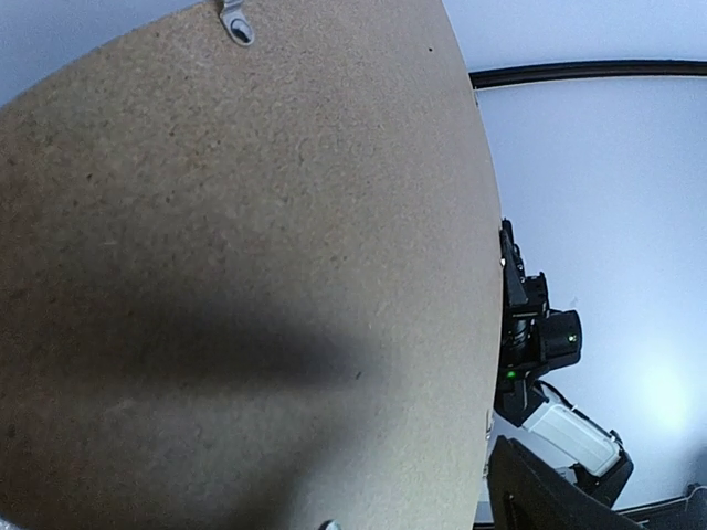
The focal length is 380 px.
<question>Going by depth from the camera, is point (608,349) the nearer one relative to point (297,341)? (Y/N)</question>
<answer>N</answer>
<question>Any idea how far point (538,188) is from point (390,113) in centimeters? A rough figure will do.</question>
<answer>About 69 centimeters</answer>
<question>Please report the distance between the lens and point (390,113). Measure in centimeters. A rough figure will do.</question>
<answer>About 14 centimeters</answer>
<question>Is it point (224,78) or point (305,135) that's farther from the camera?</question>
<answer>Point (305,135)</answer>
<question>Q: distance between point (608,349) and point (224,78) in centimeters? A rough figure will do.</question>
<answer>About 84 centimeters</answer>
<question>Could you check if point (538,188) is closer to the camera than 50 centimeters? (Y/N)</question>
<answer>N</answer>
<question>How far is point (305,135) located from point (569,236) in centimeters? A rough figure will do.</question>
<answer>About 76 centimeters</answer>
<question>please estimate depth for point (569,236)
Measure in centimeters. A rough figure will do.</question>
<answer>About 68 centimeters</answer>
